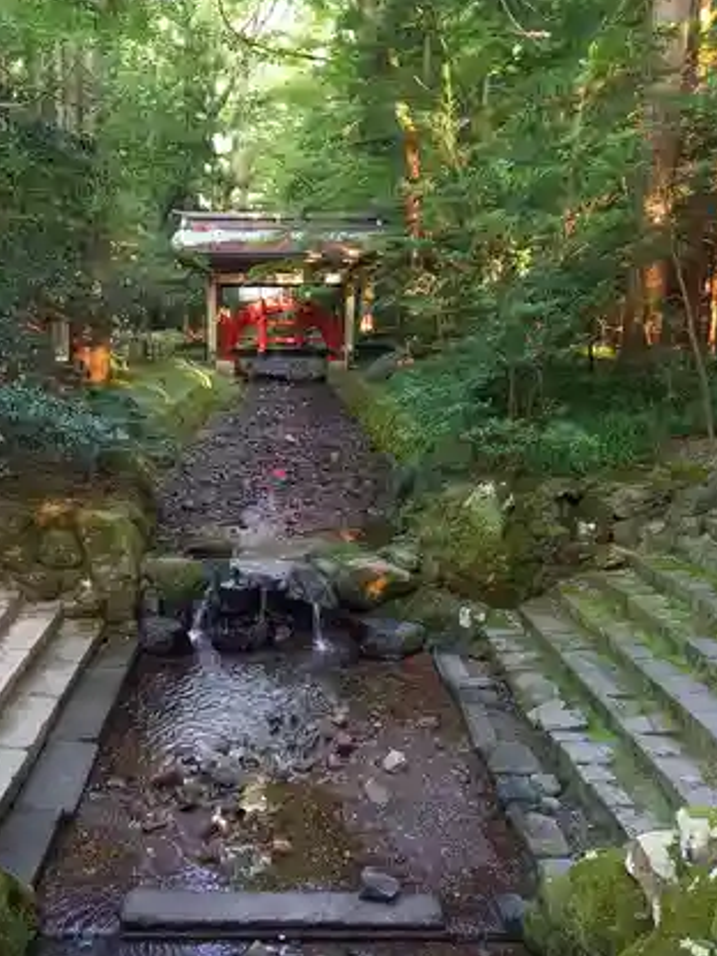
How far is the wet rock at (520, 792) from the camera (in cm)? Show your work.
Edge pixels: (495, 790), (538, 790)
Actual size ≈ 27.9 cm
Size in pixels = 538 - 495 = 43 px
Focal length ≈ 910 px
Depth = focal length · actual size / size in pixels = 910 · 27.9 / 43 = 590.4 cm
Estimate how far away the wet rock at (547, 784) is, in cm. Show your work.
Edge pixels: (534, 774), (556, 796)
Actual size ≈ 20.6 cm
Size in pixels = √((556 - 534)² + (796 - 774)²) = 31 px
Depth = focal length · actual size / size in pixels = 910 · 20.6 / 31 = 604.7 cm
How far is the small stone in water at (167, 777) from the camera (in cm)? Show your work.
Edge pixels: (151, 779), (183, 779)
Actual size ≈ 21.9 cm
Size in pixels = 183 - 151 = 32 px
Depth = focal length · actual size / size in pixels = 910 · 21.9 / 32 = 622.8 cm
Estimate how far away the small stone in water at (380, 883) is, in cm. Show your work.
Edge pixels: (359, 887), (401, 887)
Actual size ≈ 23.5 cm
Size in pixels = 401 - 359 = 42 px
Depth = focal length · actual size / size in pixels = 910 · 23.5 / 42 = 509.2 cm
